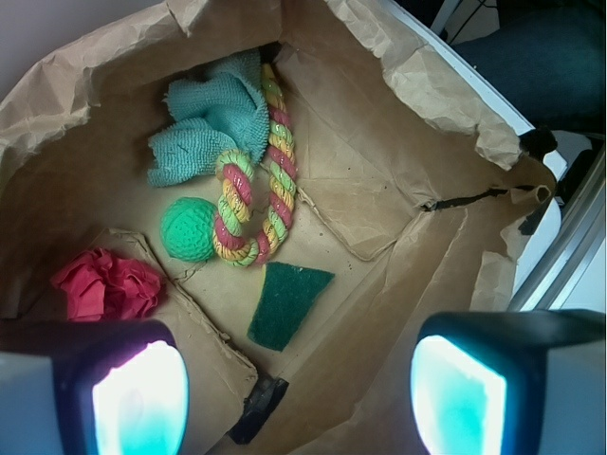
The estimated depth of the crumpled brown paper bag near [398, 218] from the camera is 0.23 meters.
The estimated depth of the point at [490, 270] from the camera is 0.10 meters.
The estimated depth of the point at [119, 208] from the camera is 0.22 meters.
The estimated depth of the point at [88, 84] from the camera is 0.13 meters.
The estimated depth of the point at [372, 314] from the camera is 0.21 meters.
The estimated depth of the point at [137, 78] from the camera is 0.16 meters.
